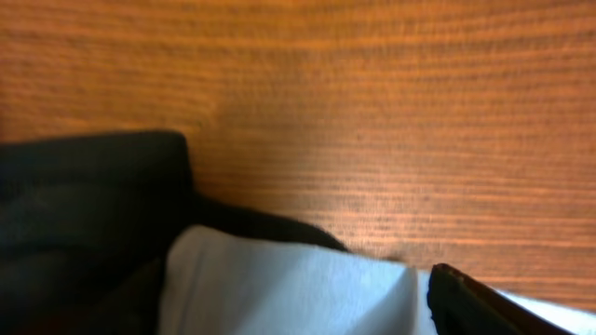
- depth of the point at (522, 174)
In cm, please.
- Its depth is about 12.4 cm.
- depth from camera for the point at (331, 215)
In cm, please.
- Maybe 11.7 cm.
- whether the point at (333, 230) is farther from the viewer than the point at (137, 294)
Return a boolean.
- true
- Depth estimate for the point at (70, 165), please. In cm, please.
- About 10.9 cm.
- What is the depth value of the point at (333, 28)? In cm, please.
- Maybe 13.4 cm.
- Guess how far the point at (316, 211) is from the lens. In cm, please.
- 11.7 cm, roughly.
